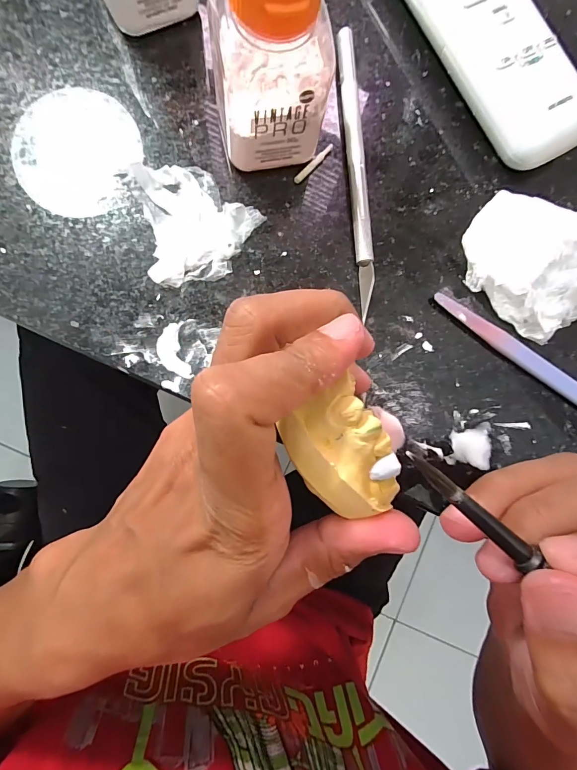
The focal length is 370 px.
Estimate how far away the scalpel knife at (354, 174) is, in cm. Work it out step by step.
Edges: (343, 27), (369, 305)
True size across the line of sight ≈ 13.2 cm
Apparent size = √((369 - 343)² + (305 - 27)²) = 279 px
Depth = focal length × true size / apparent size = 370 × 13.2 / 279 = 17.5 cm
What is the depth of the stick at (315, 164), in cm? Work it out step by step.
Edges: (294, 183), (333, 145)
True size across the line of sight ≈ 2.6 cm
Apparent size = √((333 - 294)² + (183 - 145)²) = 54 px
Depth = focal length × true size / apparent size = 370 × 2.6 / 54 = 17.8 cm
